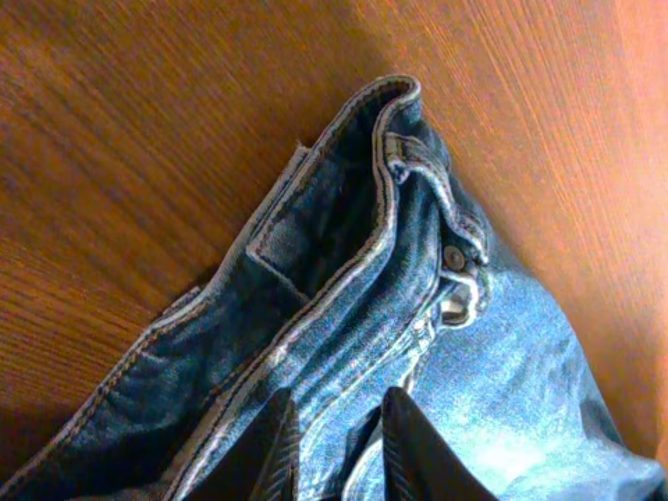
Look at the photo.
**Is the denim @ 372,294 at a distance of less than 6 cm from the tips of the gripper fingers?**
Yes.

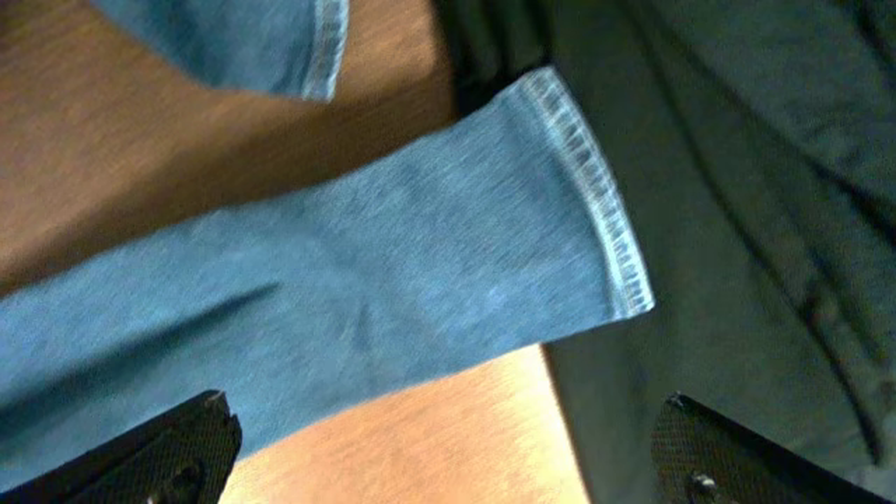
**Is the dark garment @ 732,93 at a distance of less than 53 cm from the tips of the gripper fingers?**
Yes.

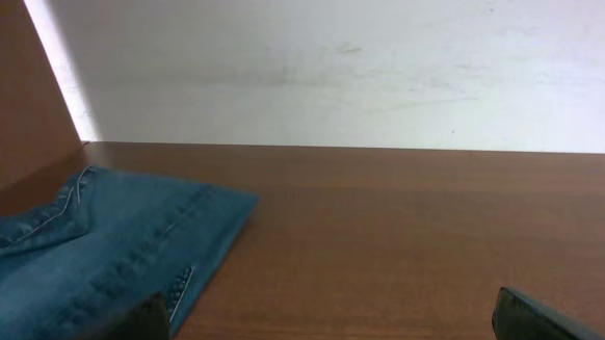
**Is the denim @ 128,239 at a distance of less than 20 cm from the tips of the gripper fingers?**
No.

